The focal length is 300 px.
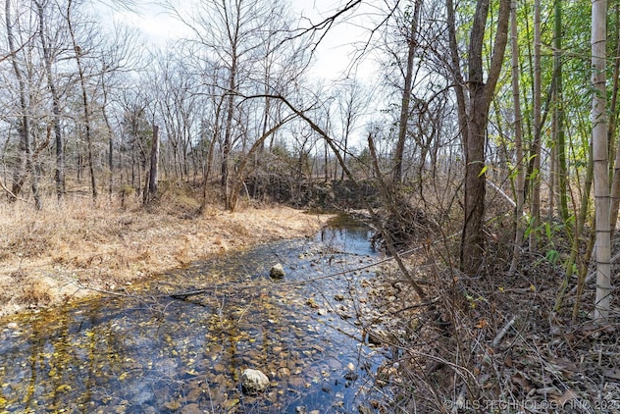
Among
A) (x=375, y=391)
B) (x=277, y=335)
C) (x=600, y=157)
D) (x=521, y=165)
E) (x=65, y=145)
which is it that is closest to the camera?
(x=600, y=157)

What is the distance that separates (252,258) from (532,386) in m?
6.63

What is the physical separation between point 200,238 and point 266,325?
503 cm

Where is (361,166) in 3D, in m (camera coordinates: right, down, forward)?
(0.51, -0.40, 2.97)

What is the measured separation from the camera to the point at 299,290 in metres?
5.71

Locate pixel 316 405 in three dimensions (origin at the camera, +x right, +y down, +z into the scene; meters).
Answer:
(0.06, 1.87, 2.81)

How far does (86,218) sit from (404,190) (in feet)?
28.4

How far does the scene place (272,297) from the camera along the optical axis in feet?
17.5

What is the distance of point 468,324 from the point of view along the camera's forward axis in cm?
209

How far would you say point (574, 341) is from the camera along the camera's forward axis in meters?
1.96

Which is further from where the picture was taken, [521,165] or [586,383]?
[521,165]

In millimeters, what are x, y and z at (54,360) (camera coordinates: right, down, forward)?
(-2917, 1753, 3406)

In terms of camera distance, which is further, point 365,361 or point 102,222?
point 102,222

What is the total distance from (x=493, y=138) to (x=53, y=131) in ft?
47.3

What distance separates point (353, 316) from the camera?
4449mm

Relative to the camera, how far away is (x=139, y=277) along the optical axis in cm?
604

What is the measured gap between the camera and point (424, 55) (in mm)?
2736

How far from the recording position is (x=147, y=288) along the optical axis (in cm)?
550

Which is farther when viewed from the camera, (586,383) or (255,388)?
(255,388)

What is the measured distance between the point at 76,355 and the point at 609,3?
21.0ft

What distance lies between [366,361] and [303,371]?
72 centimetres

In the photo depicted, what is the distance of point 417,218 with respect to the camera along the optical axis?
3191mm

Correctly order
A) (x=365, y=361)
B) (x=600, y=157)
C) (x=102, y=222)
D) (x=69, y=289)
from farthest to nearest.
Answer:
(x=102, y=222)
(x=69, y=289)
(x=365, y=361)
(x=600, y=157)
